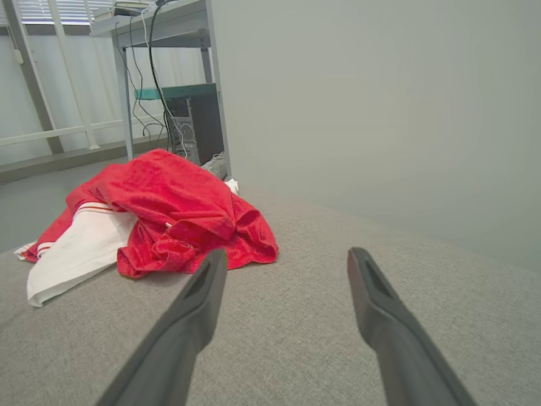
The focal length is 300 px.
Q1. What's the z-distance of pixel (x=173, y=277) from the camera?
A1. Around 281 mm.

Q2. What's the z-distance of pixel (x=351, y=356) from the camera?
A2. Around 182 mm.

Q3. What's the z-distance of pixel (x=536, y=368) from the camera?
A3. Around 164 mm.

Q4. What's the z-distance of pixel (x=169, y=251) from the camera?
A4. Around 270 mm.

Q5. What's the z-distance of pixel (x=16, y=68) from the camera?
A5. Around 2107 mm.

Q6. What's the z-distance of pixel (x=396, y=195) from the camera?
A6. Around 626 mm.

